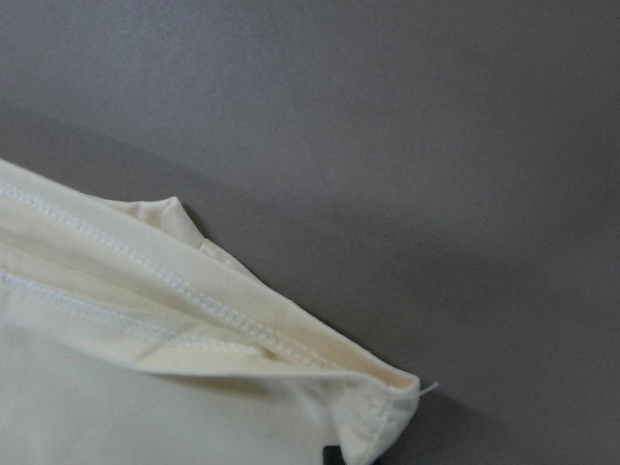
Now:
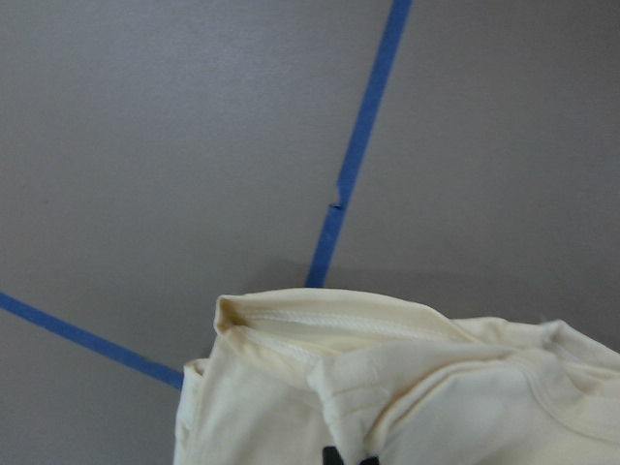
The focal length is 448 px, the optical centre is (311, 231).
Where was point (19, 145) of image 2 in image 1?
out of view
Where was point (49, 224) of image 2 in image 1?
out of view
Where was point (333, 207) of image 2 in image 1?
out of view
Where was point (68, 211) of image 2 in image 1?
out of view
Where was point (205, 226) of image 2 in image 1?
out of view
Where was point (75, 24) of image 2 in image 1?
out of view
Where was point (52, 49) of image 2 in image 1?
out of view
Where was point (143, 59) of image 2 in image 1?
out of view
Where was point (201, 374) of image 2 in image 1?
out of view
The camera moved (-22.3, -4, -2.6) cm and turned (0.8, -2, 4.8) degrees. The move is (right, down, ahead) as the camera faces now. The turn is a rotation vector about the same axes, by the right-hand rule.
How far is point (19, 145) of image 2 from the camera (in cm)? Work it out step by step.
In image 1: out of view, so can't triangulate
Depth ≈ 30.0 cm
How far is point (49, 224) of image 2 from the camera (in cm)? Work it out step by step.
In image 1: out of view, so can't triangulate
Depth ≈ 29.3 cm
